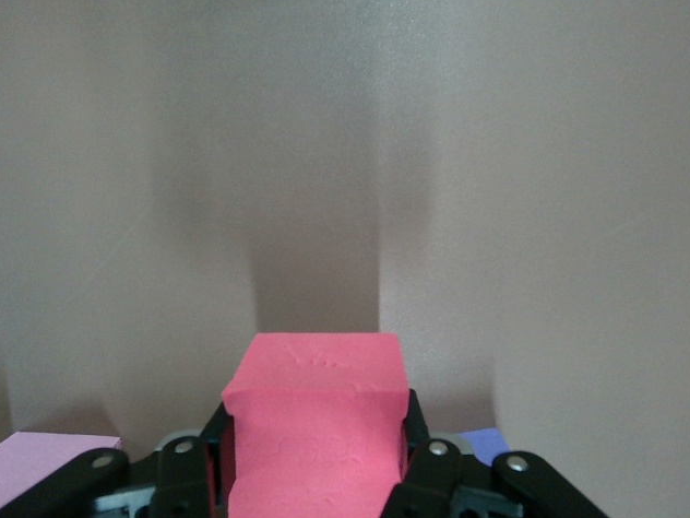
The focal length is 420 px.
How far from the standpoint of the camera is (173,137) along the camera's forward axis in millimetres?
223

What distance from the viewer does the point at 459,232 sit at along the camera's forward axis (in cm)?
22.8

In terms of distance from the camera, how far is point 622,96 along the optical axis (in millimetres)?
217

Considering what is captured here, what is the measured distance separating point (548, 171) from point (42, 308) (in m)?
0.289

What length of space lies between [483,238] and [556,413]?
4.41 inches

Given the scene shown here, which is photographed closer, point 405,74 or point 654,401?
point 405,74

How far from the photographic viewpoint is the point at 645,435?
0.795 ft

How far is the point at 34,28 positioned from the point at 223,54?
0.096 meters

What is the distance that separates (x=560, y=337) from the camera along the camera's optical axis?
23.5 centimetres

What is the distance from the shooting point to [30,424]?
248 mm

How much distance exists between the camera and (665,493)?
24.7 centimetres

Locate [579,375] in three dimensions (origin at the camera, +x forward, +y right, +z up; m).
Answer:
(0.238, 0.134, -0.066)

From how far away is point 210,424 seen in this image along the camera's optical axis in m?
0.130

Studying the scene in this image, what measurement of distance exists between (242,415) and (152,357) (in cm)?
13.6

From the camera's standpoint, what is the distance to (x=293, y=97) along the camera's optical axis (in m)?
0.220

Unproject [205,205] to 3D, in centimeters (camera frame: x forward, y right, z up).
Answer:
(22.8, -7.5, 2.8)

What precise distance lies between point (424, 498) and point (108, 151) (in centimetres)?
22.5

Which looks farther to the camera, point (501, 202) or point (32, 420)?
point (32, 420)

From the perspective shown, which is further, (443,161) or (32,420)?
(32,420)

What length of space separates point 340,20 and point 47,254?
20.1 cm

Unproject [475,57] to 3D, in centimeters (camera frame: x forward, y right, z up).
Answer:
(21.5, 6.7, 10.3)
